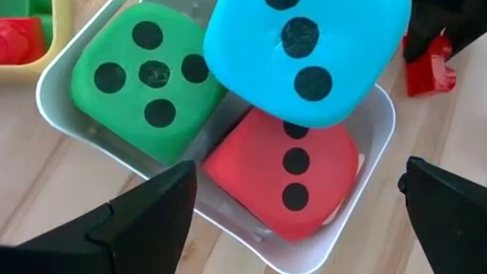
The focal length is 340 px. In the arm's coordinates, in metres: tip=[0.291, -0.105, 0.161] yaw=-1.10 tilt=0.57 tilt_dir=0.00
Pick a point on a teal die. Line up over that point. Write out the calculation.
Teal die: pixel (304, 26)
Where the gripper would land: (240, 169)
Gap right in the image ≈ 0.014 m
Gap up in the image ≈ 0.063 m
Image right, in the arm's axes = (cos(yaw), sin(yaw)) = (cos(-1.10), sin(-1.10)) = (0.454, -0.891)
Image up, in the arm's axes = (-sin(yaw), cos(yaw)) = (0.891, 0.454)
Move = gap right * image right + gap up * image up = 0.014 * (0.454, -0.891) + 0.063 * (0.891, 0.454) = (0.062, 0.016) m
Target = tip + move = (0.291, -0.105) + (0.062, 0.016) = (0.353, -0.089) m
Length of the move = sqrt(0.062^2 + 0.016^2) = 0.064 m
Already lined up (within 0.02 m)? 0.064 >= 0.02, so no
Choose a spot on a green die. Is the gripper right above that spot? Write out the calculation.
Green die: pixel (144, 80)
Where the gripper would land: (240, 169)
Gap right in the image ≈ -0.057 m
Gap up in the image ≈ 0.051 m
Image right, in the arm's axes = (cos(yaw), sin(yaw)) = (cos(-1.10), sin(-1.10)) = (0.454, -0.891)
Image up, in the arm's axes = (-sin(yaw), cos(yaw)) = (0.891, 0.454)
Move = gap right * image right + gap up * image up = -0.057 * (0.454, -0.891) + 0.051 * (0.891, 0.454) = (0.020, 0.074) m
Target = tip + move = (0.291, -0.105) + (0.020, 0.074) = (0.311, -0.031) m
Length of the move = sqrt(0.020^2 + 0.074^2) = 0.077 m
Lined up (within 0.02 m)? 0.077 >= 0.02, so no
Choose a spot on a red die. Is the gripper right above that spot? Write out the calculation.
Red die: pixel (290, 171)
Where the gripper would land: (240, 169)
Gap right in the image ≈ 0.031 m
Gap up in the image ≈ -0.001 m
Image right, in the arm's axes = (cos(yaw), sin(yaw)) = (cos(-1.10), sin(-1.10)) = (0.454, -0.891)
Image up, in the arm's axes = (-sin(yaw), cos(yaw)) = (0.891, 0.454)
Move = gap right * image right + gap up * image up = 0.031 * (0.454, -0.891) + (-0.001) * (0.891, 0.454) = (0.013, -0.028) m
Target = tip + move = (0.291, -0.105) + (0.013, -0.028) = (0.304, -0.133) m
Length of the move = sqrt(0.013^2 + (-0.028)^2) = 0.031 m
Lined up (within 0.02 m)? 0.031 >= 0.02, so no
